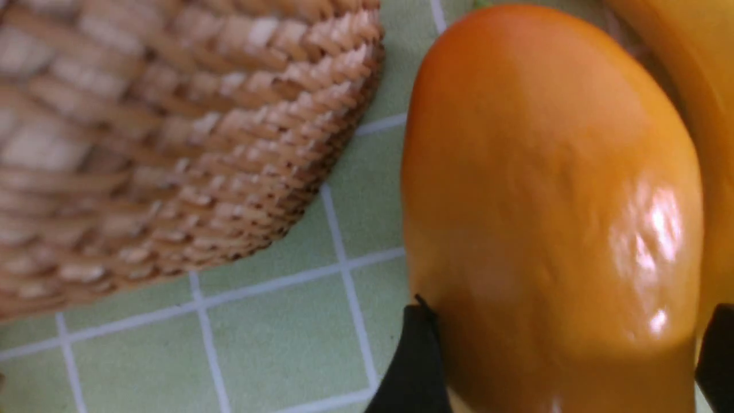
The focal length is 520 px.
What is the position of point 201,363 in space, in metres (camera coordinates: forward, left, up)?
(0.161, 0.053, -0.047)

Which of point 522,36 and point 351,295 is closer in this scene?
point 522,36

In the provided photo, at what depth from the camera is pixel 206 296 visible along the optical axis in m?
0.162

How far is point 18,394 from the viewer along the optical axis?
0.166 metres

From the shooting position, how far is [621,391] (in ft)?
0.297

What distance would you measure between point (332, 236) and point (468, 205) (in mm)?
68

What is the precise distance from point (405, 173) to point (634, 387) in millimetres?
59

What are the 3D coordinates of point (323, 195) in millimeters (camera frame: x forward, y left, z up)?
(161, 15, 5)

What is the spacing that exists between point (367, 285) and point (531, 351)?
0.071 m

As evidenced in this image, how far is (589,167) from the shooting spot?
3.58 inches

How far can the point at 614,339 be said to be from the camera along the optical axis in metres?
0.090

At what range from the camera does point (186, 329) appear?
0.162 metres

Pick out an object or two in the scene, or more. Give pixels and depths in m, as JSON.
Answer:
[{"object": "yellow-orange toy mango", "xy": [550, 201], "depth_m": 0.092}]

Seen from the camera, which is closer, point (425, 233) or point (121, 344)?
point (425, 233)

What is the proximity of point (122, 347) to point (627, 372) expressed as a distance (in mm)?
144

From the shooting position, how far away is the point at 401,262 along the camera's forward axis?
6.20 inches

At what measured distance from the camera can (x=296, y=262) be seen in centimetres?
16.0

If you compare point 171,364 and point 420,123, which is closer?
point 420,123
